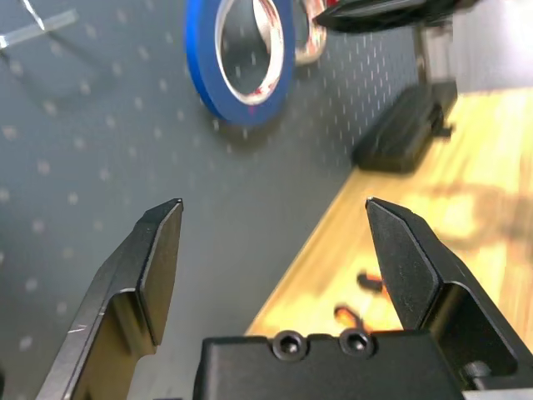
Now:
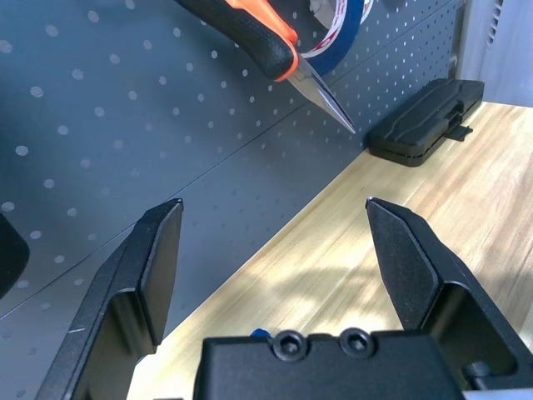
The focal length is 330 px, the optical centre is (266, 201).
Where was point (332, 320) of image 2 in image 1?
hidden
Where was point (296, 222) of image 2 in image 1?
[302, 258]
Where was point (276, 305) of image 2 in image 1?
hidden
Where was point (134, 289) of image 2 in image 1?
on the gripper
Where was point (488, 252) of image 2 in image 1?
[504, 247]
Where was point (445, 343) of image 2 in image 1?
on the gripper
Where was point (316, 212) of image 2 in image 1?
[321, 242]
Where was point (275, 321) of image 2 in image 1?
hidden
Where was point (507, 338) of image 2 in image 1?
on the gripper
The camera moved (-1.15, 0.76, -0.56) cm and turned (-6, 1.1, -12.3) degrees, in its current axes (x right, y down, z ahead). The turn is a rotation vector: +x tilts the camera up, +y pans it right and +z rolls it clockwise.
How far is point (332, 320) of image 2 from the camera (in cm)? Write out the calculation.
Match in image 1: hidden, so can't triangulate
Depth by eye ~ 31.3 cm
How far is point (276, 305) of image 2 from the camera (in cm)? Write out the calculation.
Match in image 1: hidden, so can't triangulate
Depth by eye ~ 33.0 cm
